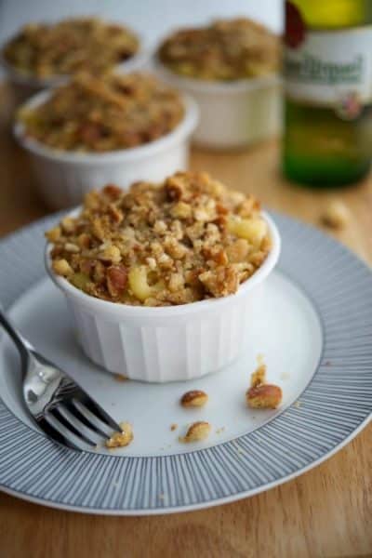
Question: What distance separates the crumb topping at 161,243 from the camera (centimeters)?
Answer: 44.0 centimeters

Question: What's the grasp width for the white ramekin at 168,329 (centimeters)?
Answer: 8.3 centimeters

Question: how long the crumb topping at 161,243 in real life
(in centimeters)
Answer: 9.3 centimeters

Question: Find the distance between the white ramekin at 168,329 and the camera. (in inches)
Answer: 17.2 inches

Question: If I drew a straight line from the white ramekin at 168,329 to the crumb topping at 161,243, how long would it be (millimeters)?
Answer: 36 millimeters

